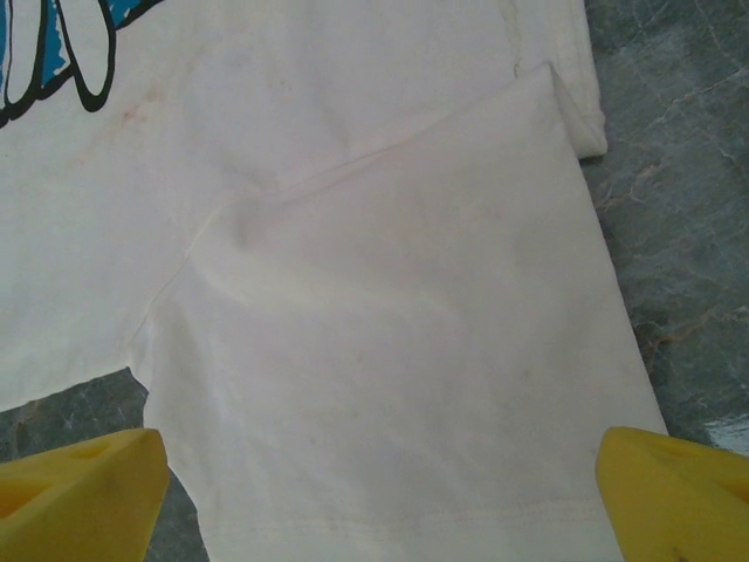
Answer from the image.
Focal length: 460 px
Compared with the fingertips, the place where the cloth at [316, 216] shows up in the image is higher.
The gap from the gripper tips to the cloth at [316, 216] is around 0.11 m.
